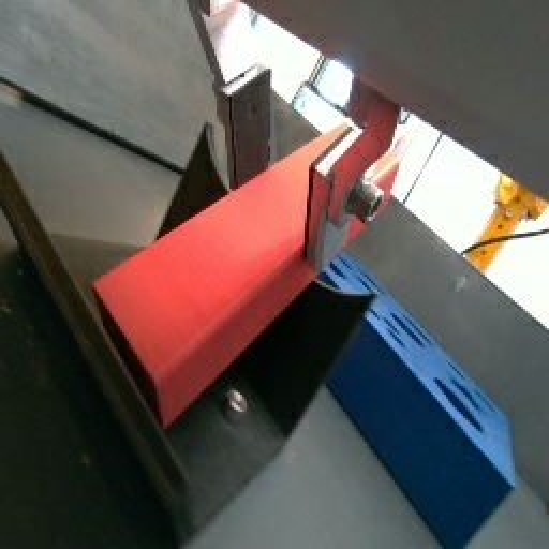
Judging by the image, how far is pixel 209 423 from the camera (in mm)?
136

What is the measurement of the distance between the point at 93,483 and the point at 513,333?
0.564 metres

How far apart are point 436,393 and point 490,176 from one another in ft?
5.999

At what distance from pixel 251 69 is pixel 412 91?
81 mm

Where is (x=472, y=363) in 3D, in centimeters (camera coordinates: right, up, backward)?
(30.5, -10.0, -49.5)

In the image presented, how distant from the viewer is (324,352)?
15.6cm

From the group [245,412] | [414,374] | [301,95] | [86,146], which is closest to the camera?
[245,412]

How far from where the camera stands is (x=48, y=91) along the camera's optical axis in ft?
0.879

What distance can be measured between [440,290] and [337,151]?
1.609 feet

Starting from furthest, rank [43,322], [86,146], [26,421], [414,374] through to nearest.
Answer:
[86,146], [414,374], [43,322], [26,421]

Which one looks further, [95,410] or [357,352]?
[357,352]

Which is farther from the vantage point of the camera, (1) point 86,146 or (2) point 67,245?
(1) point 86,146

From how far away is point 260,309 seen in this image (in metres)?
0.125

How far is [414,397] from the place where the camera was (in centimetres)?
21.9

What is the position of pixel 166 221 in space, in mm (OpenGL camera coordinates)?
(-62, 24, -203)

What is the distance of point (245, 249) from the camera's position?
124 mm

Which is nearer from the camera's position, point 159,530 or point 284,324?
point 159,530

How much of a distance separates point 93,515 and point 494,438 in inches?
10.45

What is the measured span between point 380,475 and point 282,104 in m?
0.582

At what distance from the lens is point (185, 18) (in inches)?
17.40

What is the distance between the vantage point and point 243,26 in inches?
4.90

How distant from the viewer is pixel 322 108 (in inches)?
95.48

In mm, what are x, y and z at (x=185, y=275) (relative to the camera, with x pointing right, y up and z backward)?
(-28, 0, -114)
